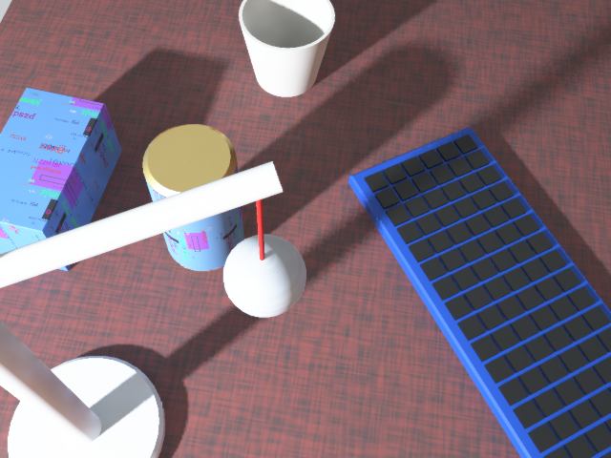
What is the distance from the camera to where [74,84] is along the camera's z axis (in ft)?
2.147

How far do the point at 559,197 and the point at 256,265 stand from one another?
38.6 cm

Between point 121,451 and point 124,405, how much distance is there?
0.109ft

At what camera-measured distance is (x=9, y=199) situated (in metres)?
0.510

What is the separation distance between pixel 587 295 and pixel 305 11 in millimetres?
362

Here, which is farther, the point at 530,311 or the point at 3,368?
the point at 530,311

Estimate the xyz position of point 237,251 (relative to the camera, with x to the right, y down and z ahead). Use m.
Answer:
(-0.034, 0.011, 0.334)

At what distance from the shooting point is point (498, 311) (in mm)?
536

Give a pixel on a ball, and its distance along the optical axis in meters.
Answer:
(264, 277), 0.324 meters

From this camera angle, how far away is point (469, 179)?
59.6cm

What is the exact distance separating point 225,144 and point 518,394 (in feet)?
0.941

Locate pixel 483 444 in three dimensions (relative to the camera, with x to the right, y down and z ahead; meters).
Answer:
(0.134, 0.162, 0.502)

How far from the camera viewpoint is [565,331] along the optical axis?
20.96 inches

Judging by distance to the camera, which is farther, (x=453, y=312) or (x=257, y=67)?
(x=257, y=67)

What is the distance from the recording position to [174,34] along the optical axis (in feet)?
2.265

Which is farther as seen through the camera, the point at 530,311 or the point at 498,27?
the point at 498,27

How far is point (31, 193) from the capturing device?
514 millimetres

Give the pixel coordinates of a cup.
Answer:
(286, 31)

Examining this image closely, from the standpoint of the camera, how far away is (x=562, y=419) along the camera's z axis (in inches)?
19.52
